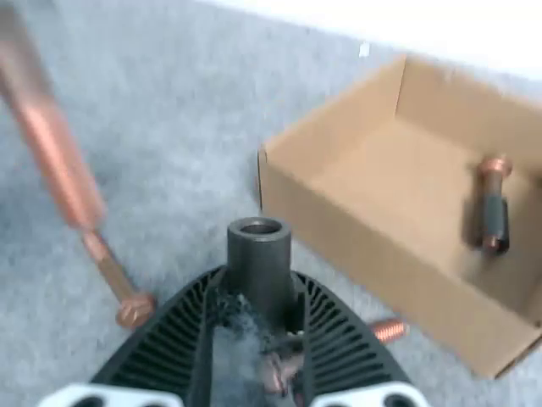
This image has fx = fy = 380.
how long the upright sleeve in real life
Measure in cm. Number only. Answer: 3.1
Planning a pinch grasp on the upright sleeve: how wide is it in cm? Number only. Answer: 1.6
Can you tell me whether the upright sleeve or the loose bolt is closer to the camera? Answer: upright sleeve
Not the pixel distance, the real one: how far is the loose bolt at (x=128, y=300) from the upright sleeve at (x=260, y=246) in cm? Number only. Answer: 10.7
